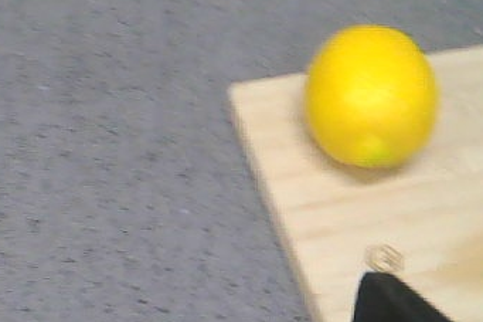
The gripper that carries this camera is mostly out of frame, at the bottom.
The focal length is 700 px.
Looking down the gripper's axis, the fingertips are behind the lemon by 22.3 centimetres.
Relative to the end effector, the lemon falls on the right.
